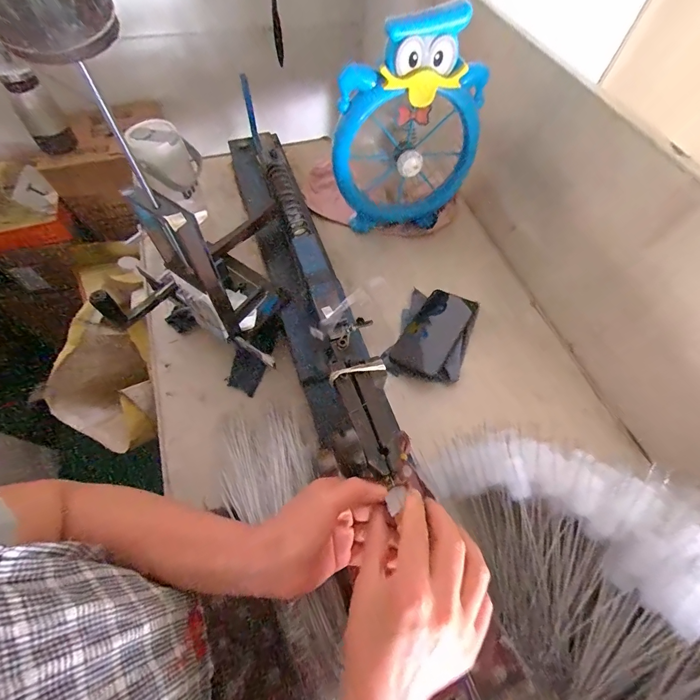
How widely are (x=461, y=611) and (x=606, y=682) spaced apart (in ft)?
0.813

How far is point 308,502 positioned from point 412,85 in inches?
20.73

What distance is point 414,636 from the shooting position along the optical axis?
223 millimetres

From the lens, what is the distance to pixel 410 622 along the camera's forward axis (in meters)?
0.224

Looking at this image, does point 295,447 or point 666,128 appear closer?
point 295,447

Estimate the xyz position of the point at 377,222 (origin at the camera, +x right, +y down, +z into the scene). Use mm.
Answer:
(51, -234, 670)

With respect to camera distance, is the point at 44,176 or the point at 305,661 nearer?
the point at 305,661

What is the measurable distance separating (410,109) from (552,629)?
0.652m

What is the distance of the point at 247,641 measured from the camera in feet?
1.213

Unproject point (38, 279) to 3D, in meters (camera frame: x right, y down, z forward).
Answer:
(-0.850, -0.192, 0.996)

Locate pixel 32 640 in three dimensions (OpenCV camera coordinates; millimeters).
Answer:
(-163, 149, 187)

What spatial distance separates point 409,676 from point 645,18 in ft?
5.760

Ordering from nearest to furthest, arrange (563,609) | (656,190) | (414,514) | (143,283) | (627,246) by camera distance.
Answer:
(414,514) < (563,609) < (656,190) < (627,246) < (143,283)

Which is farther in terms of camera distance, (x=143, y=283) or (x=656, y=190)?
(x=143, y=283)

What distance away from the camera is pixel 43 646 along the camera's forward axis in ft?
0.622

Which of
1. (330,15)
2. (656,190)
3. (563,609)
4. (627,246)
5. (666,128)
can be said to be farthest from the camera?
(666,128)

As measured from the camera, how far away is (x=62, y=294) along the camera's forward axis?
1.053m

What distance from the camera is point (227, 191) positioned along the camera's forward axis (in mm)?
718

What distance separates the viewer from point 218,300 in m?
0.401

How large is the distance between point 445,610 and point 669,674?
28.0cm

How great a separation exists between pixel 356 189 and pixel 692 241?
454 millimetres

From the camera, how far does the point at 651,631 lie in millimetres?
323

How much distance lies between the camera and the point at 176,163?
0.566m
